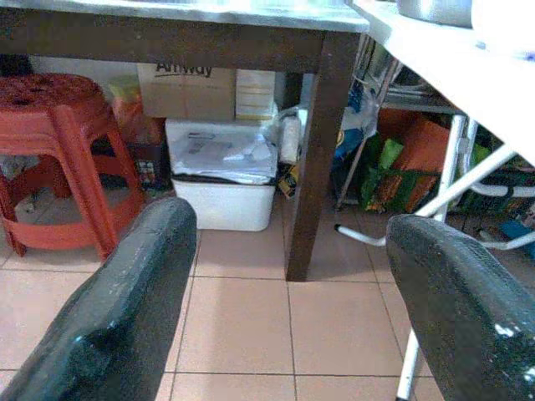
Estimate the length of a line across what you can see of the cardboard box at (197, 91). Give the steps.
True span ≈ 29.5 cm
Endpoints: (141, 90), (234, 93)
Apparent span = √((234 − 141)² + (93 − 90)²) = 93 px
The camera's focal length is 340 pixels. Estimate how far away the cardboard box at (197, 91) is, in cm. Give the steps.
Distance = focal length × true span ÷ apparent span = 340 × 29.5 ÷ 93 = 107.8 cm
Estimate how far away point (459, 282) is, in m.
0.07
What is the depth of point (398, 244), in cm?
9.6
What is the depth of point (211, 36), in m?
0.59
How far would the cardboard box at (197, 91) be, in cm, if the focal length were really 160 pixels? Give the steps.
Distance = focal length × true span ÷ apparent span = 160 × 29.5 ÷ 93 = 50.8 cm
